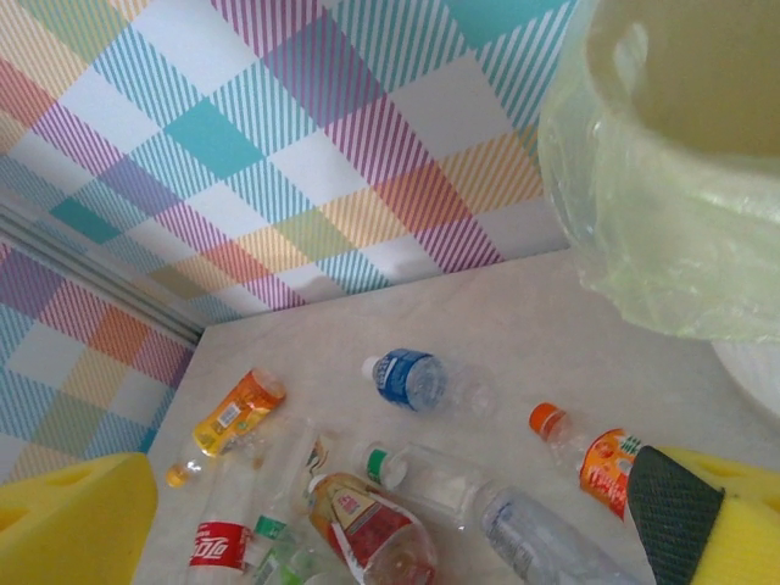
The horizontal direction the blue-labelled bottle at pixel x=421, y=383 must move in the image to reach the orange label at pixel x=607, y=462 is right.
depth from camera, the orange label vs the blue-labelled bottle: closer
